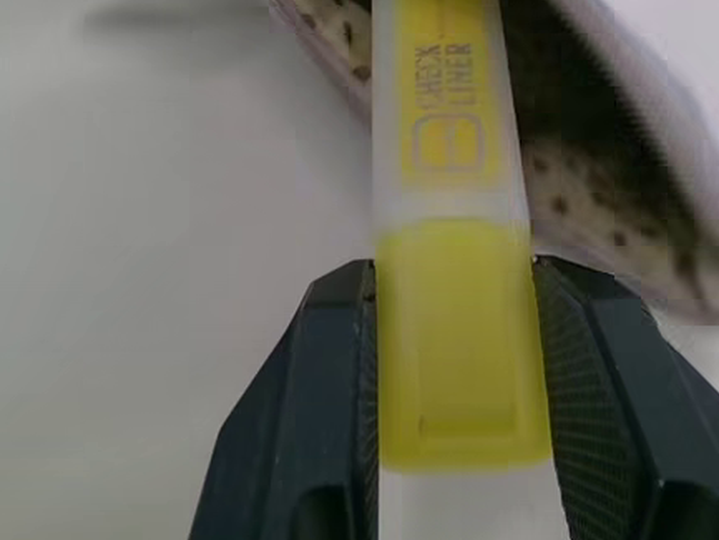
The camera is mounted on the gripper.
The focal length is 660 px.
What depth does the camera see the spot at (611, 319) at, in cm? Somewhere near 7.2 centimeters.
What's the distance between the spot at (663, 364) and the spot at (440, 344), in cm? Close to 3.1 centimeters.
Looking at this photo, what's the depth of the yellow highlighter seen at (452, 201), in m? Looks like 0.100 meters.
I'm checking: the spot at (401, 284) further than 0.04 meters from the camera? Yes
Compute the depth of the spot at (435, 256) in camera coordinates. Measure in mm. The depth is 96 millimeters.
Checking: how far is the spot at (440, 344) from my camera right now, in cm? The spot at (440, 344) sits about 9.0 centimeters away.
